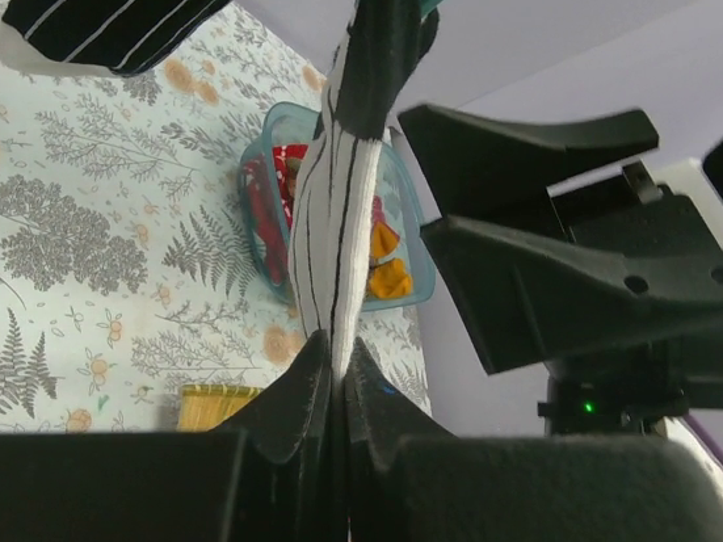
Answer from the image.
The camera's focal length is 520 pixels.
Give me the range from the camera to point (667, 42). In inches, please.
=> Approx. 32.5 inches
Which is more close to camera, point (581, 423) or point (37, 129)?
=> Point (581, 423)
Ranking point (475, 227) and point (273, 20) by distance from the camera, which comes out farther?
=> Point (273, 20)
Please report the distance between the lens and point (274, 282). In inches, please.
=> Approx. 22.9 inches
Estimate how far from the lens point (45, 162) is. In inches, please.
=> Approx. 15.8 inches
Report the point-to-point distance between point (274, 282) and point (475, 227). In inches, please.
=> Approx. 17.2 inches
